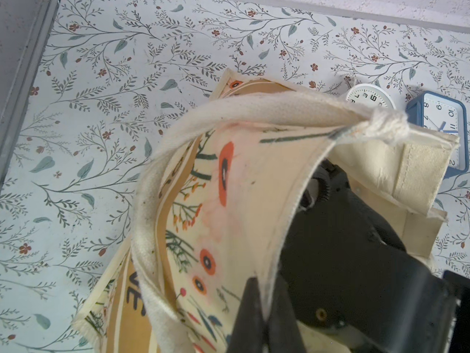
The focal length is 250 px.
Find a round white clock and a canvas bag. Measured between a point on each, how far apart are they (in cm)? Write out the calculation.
Round white clock: at (366, 94), depth ≈ 44.2 cm
Canvas bag: at (225, 177), depth ≈ 11.6 cm
Difference across the image ≈ 22.4 cm
Depth difference = 44.2 - 11.6 = 32.6 cm
Total distance = √(difference across the image² + depth difference²) = √(22.4² + 32.6²) = 39.6 cm
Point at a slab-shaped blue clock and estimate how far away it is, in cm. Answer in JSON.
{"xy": [435, 111], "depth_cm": 47.2}
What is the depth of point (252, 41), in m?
0.493
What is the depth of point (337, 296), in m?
0.107
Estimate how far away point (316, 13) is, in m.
0.539
